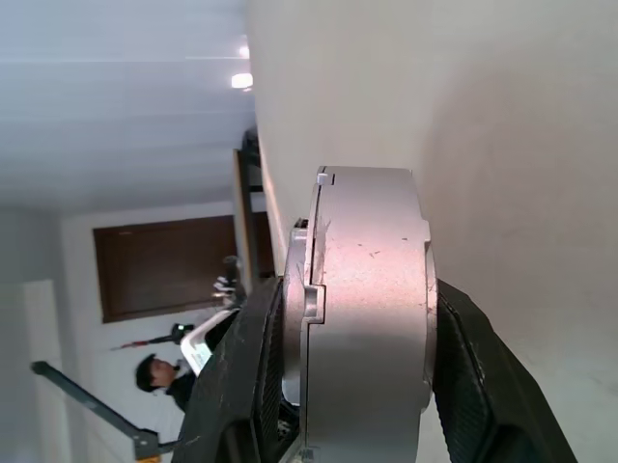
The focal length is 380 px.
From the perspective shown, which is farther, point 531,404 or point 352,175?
point 352,175

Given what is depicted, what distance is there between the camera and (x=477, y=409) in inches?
2.53

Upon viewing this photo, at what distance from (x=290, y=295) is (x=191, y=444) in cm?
3.2

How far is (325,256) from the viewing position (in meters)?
0.079

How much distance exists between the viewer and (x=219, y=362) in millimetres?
69

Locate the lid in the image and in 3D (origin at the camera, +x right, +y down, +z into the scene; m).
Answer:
[304, 249], at (0.000, 0.004, 0.084)

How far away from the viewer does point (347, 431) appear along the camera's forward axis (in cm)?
7.7

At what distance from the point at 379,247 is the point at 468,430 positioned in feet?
0.122

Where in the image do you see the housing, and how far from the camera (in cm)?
(373, 290), 7.6 cm

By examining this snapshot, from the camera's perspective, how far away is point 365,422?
0.251 ft

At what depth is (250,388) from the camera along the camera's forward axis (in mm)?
63

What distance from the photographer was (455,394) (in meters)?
0.071

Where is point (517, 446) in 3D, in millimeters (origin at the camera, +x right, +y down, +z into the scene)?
(34, 34, 60)

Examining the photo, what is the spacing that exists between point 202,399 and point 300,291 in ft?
0.090

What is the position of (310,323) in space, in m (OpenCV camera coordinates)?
(0.001, 0.018, 0.075)

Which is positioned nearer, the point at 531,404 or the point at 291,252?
the point at 531,404

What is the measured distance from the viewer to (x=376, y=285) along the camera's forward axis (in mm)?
76
